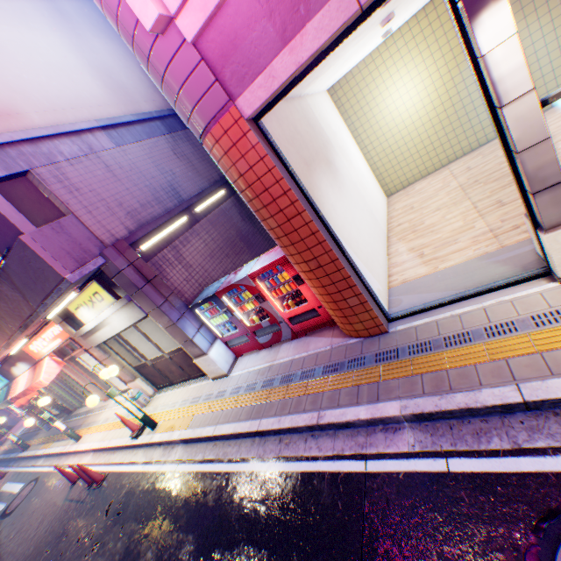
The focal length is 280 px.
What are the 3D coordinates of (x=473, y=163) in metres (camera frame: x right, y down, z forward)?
(5.95, -3.60, 8.63)

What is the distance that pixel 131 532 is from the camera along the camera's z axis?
5.57 metres

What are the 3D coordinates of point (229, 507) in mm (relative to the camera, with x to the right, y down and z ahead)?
(-844, 3744, 4617)

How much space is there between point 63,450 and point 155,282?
9.83 m

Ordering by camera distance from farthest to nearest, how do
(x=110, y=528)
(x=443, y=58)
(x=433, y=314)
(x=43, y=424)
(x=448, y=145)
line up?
(x=43, y=424) → (x=448, y=145) → (x=443, y=58) → (x=110, y=528) → (x=433, y=314)

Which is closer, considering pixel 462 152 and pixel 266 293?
pixel 266 293

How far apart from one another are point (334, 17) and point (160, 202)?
676 cm

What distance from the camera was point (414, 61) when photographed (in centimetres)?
859

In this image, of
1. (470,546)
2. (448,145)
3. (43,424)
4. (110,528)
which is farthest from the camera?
(43,424)

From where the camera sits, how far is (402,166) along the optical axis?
33.7 feet

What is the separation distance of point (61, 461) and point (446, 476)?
1403 cm

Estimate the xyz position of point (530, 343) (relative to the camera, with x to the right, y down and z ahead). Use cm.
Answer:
(313, 78, 351)

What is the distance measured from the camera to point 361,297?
4.93 meters

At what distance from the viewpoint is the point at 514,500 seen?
106 inches

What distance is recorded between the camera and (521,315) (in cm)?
387

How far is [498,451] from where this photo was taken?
3.06 m

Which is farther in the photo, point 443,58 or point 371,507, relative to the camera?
point 443,58

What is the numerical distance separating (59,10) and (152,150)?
444 centimetres

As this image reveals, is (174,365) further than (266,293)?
Yes

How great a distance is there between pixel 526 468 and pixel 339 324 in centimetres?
334

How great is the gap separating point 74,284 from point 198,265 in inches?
125

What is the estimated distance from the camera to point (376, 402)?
4.20 metres

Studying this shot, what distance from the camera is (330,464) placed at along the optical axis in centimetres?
413
